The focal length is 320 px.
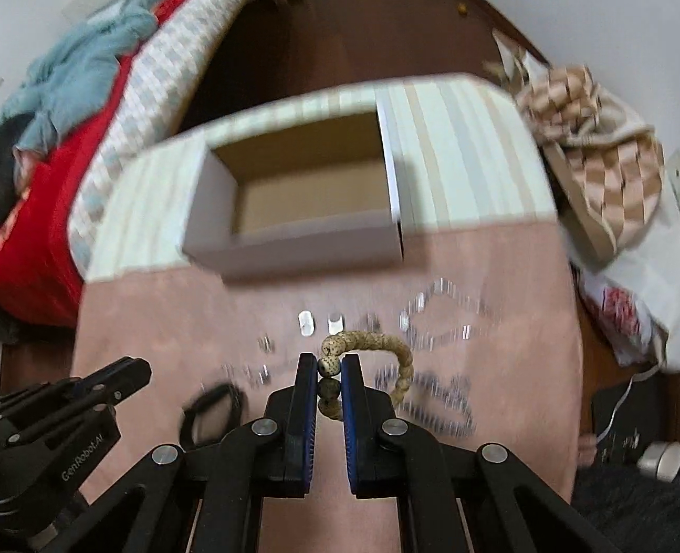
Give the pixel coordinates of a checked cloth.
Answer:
(604, 171)

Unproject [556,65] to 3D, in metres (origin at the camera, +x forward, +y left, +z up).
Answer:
(0.743, -0.748, 0.720)

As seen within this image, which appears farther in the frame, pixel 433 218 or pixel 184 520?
pixel 433 218

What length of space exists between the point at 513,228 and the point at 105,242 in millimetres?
511

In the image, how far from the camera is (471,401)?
0.217 metres

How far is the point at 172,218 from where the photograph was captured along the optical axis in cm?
35.5

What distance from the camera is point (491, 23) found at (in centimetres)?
103.8

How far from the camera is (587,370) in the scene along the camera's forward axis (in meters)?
0.542

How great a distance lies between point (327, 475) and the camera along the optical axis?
220mm

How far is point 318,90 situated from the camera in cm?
105.0

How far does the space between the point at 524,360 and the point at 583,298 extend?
1.714ft

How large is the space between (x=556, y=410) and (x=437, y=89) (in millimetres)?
357

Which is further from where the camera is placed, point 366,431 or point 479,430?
point 479,430

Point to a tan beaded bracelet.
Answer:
[383,343]

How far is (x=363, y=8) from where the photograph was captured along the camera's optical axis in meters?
1.275

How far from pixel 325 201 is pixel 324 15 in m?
1.676

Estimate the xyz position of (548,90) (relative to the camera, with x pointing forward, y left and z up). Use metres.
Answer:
(0.474, -0.428, 0.377)

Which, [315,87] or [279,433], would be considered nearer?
[279,433]

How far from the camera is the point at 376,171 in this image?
12.06 inches
